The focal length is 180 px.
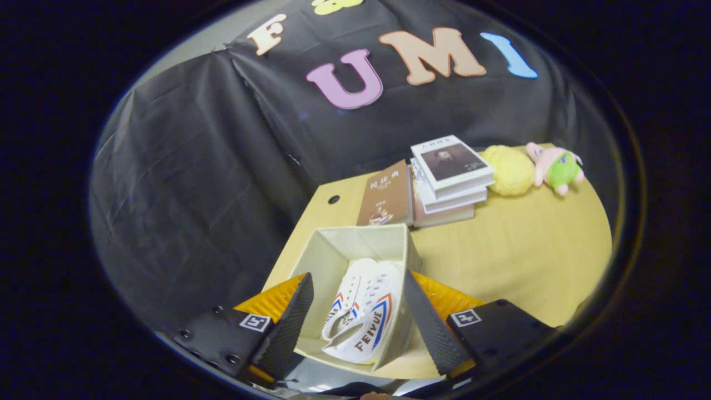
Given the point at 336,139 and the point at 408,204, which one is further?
the point at 336,139

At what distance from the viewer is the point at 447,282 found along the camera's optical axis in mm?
323

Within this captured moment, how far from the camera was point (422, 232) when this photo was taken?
454 mm

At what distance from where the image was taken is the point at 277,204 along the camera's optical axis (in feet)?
2.946

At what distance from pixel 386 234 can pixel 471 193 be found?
251mm

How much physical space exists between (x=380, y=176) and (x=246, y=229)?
2.149 ft

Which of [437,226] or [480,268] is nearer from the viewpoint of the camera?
[480,268]

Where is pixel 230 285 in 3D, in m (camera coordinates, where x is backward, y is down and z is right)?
(-0.577, 0.394, -0.569)

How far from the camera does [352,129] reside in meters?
0.824

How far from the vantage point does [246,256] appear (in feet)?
2.272

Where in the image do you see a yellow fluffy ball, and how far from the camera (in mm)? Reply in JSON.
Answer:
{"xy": [508, 170], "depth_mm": 348}

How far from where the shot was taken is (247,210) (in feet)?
2.441

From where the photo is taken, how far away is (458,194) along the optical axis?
0.392 meters

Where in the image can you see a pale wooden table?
(516, 250)

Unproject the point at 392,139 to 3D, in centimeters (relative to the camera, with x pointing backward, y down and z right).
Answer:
(-80.7, -36.9, 15.5)

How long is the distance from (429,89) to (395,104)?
6.89 inches

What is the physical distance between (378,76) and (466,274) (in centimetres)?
85.0

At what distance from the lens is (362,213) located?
56.4cm

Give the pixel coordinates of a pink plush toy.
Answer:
[555, 166]

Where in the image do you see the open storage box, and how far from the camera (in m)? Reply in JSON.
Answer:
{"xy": [333, 253], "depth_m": 0.406}

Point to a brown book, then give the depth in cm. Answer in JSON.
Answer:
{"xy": [387, 195], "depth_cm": 53.2}
